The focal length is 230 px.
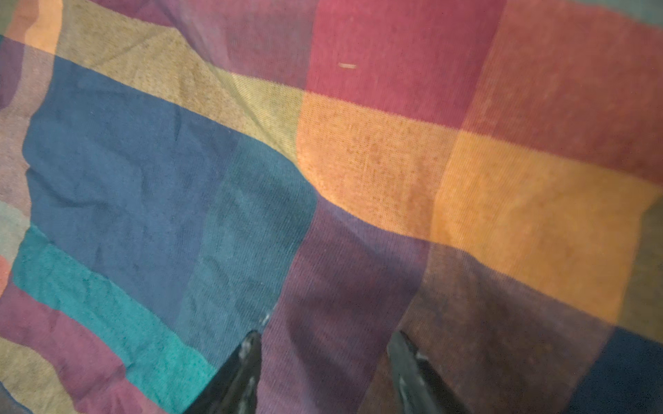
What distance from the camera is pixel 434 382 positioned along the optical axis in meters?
0.07

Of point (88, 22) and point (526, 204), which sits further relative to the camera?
point (88, 22)

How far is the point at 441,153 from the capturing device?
0.275 feet

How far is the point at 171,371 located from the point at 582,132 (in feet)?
0.65

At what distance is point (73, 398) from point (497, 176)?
26.4 cm

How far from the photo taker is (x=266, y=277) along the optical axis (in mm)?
111

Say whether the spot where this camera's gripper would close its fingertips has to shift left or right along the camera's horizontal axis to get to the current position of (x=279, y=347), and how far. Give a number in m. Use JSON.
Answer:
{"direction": "left", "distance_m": 0.019}

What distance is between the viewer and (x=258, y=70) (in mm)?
107

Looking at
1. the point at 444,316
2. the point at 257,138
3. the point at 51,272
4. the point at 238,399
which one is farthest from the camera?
the point at 51,272

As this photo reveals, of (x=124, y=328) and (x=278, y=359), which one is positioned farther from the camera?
(x=124, y=328)

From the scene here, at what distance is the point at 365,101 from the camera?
0.296 ft

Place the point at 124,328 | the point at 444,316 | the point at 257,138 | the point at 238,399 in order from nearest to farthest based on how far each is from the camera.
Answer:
the point at 238,399, the point at 444,316, the point at 257,138, the point at 124,328

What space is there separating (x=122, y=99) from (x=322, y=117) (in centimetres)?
13.9

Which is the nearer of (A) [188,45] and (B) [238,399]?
(B) [238,399]

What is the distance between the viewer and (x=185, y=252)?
0.415 feet

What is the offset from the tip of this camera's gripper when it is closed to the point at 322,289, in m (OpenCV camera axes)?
(0.001, -0.017, 0.008)

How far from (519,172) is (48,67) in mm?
300

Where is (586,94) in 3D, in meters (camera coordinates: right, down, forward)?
(0.078, -0.032, 0.070)

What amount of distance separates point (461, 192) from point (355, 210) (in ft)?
0.13

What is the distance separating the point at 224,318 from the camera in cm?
11.6

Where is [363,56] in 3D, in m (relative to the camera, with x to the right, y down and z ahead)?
(0.015, -0.054, 0.088)

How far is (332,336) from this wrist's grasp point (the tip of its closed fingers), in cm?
0.8

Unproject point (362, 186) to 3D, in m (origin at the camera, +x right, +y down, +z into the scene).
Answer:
(0.016, -0.008, 0.093)

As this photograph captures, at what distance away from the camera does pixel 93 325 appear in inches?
5.71

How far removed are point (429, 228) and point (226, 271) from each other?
97 millimetres

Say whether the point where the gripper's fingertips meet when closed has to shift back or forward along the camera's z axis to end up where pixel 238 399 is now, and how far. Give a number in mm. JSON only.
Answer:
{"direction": "back", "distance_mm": 26}

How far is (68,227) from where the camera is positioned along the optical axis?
15.3 centimetres
